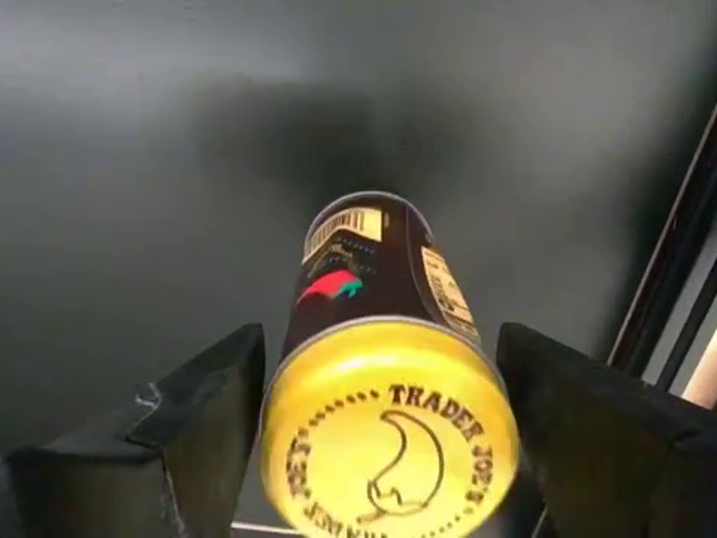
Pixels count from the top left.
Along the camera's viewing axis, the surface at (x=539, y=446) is 90 mm out.
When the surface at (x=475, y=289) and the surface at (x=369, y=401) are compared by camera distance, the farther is the surface at (x=475, y=289).
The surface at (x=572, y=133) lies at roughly 168 mm from the camera.
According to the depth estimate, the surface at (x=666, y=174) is 173 mm from the camera.
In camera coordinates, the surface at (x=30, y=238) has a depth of 186 mm.
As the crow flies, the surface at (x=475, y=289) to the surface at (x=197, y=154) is 116 mm.
